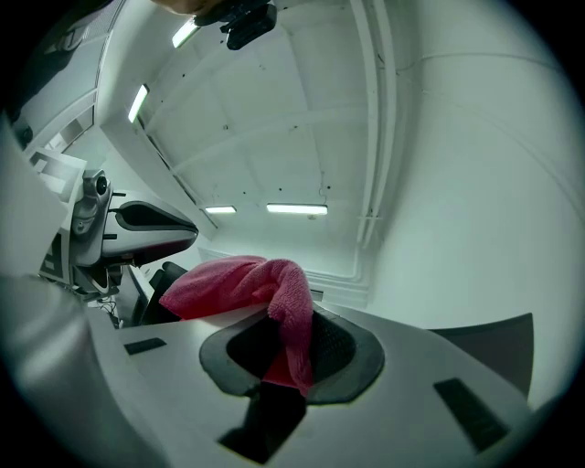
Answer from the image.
How far does the camera sit from the fluffy pink cloth seen at [232, 279]?
0.11 m or so.
Depth-wise, the point at [266, 181] or the point at [329, 230]: which comes first?
The point at [266, 181] is the nearer one.
Which has the larger depth value, the point at [291, 216] or the point at [373, 271]?
It would be the point at [291, 216].
Would you say the point at [356, 168] or the point at [250, 222] is farther from the camera?
The point at [250, 222] is further away.
The point at [415, 223] is how far from the camera?
That's 1.17 m.
Calculate the distance from the fluffy pink cloth seen at [232, 279] to the point at [250, 222].
Roughly 4.26 m in a straight line.
